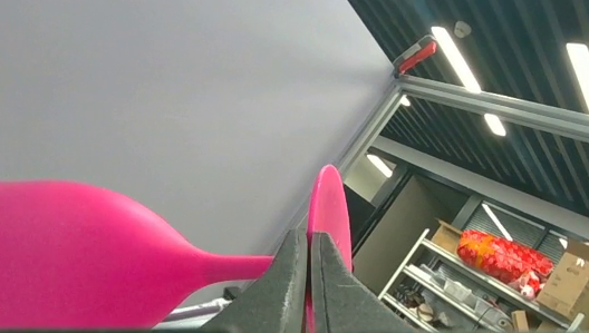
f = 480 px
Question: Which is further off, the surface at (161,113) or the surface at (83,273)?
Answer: The surface at (161,113).

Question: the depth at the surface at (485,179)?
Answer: ~5.14 m.

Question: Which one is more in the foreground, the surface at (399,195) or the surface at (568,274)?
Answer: The surface at (568,274).

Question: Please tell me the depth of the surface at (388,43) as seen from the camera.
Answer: ~3.95 m.

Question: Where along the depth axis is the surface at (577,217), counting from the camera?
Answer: ~4.41 m.

